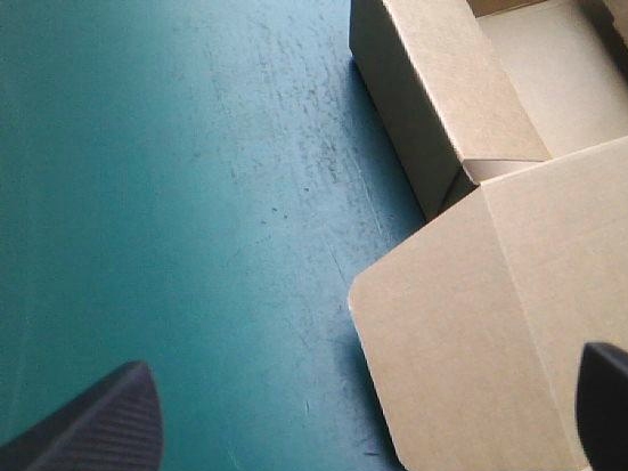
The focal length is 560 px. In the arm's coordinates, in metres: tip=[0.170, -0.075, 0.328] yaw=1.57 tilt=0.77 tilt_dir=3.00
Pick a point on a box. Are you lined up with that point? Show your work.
Box: at (487, 88)
Where the gripper would land if it went straight down: (315, 453)
Gap right in the picture ≈ 0.114 m
Gap up in the picture ≈ 0.228 m
Picture right, in the arm's axes = (cos(yaw), sin(yaw)) = (cos(1.57), sin(1.57)) = (0.001, 1.000)
Picture up, in the arm's axes = (-sin(yaw), cos(yaw)) = (-1.000, 0.001)
Move = gap right × picture right + gap up × picture up = 0.114 × (0.001, 1.000) + 0.228 × (-1.000, 0.001) = (-0.228, 0.114) m
Goal = tip + move = (0.170, -0.075) + (-0.228, 0.114) = (-0.058, 0.039) m
Distance to move = √((-0.228)² + 0.114²) = 0.255 m
Lined up (within 0.02 m)? 0.255 ≥ 0.02, so no
